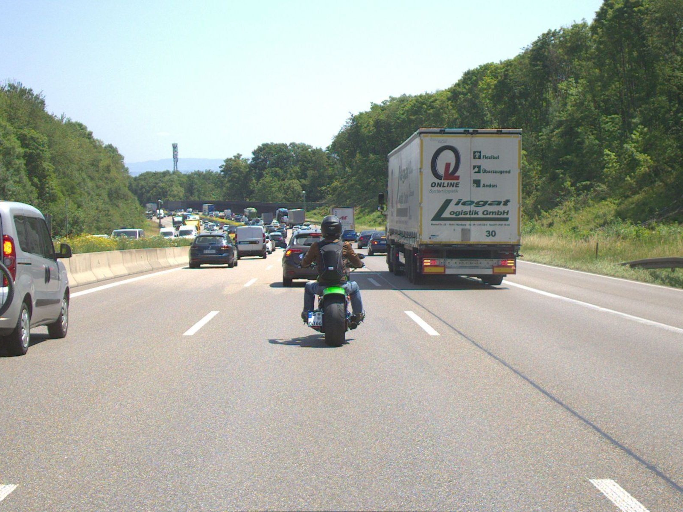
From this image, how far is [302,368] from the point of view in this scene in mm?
15460

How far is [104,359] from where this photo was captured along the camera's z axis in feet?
54.1

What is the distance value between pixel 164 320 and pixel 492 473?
14.8 m

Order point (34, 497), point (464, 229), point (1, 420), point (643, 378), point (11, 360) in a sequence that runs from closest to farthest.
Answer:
point (34, 497)
point (1, 420)
point (643, 378)
point (11, 360)
point (464, 229)

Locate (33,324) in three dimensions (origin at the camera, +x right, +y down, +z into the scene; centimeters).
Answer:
(-360, 80, 1703)

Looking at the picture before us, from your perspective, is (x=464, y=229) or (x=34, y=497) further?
(x=464, y=229)

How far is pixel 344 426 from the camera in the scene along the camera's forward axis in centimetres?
1114

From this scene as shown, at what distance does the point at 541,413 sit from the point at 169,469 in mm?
3945

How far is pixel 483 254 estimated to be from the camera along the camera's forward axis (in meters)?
40.1

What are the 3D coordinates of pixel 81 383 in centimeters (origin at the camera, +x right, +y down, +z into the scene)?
(-247, 121, 1390)

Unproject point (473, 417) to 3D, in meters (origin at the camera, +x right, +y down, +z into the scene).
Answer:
(1.05, 1.28, 11.67)

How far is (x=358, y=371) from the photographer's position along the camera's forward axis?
15185 millimetres

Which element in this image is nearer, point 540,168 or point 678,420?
point 678,420

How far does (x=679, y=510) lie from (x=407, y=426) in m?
3.50

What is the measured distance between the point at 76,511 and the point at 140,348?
33.8 feet

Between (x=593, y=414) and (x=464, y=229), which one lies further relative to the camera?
(x=464, y=229)

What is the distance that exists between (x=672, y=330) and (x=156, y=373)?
9.49 meters

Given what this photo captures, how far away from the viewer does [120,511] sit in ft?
25.2

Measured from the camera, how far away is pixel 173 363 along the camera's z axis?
16.0 meters

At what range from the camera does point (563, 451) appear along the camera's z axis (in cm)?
989

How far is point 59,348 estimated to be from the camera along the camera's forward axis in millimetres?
17876

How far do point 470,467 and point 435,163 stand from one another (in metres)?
26.6

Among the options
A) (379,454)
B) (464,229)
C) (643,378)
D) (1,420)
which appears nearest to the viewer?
(379,454)
